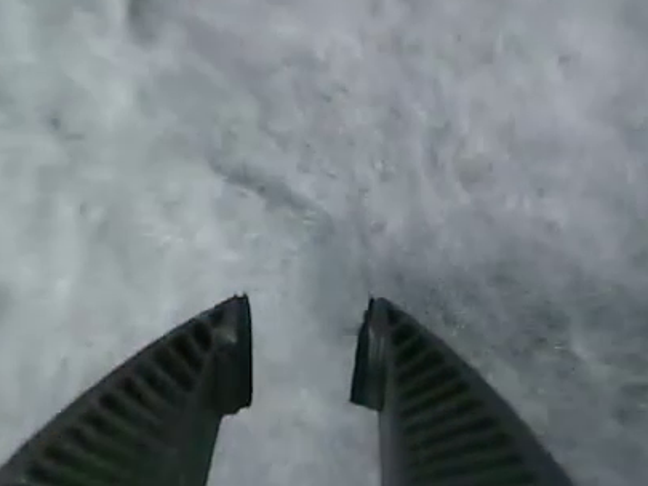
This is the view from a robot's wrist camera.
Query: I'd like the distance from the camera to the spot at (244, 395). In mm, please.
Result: Maybe 124 mm.
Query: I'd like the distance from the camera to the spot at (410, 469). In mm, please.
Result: Maybe 92 mm.
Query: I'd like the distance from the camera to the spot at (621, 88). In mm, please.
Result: Maybe 160 mm.
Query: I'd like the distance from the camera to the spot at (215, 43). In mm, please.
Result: Maybe 168 mm.
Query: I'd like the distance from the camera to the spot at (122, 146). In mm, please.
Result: Maybe 166 mm.
